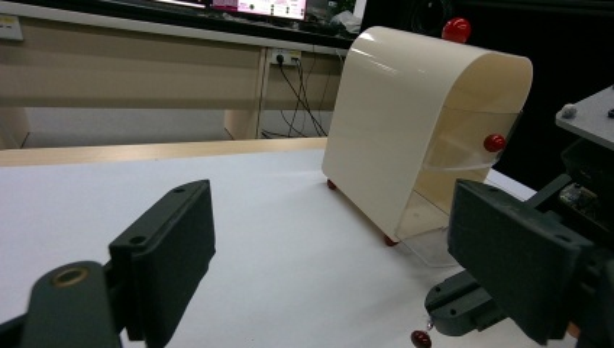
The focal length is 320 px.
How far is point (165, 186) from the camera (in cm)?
38.2
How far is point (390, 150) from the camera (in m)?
0.326
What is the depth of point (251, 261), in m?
0.297
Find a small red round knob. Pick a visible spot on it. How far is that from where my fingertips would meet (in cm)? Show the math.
Where the fingertips would meet: pixel (333, 194), depth ≈ 11.4 cm
Small red round knob: pixel (456, 28), depth ≈ 30.9 cm
Ahead = object depth - fingertip depth = 30.9 - 11.4 = 19.5 cm
Right of the fingertips ≈ 13.9 cm
Down from the fingertips ≈ -15.1 cm
Total distance = √(ahead² + right² + down²) = √(19.5² + 13.9² + (-15.1)²) = 28.3 cm
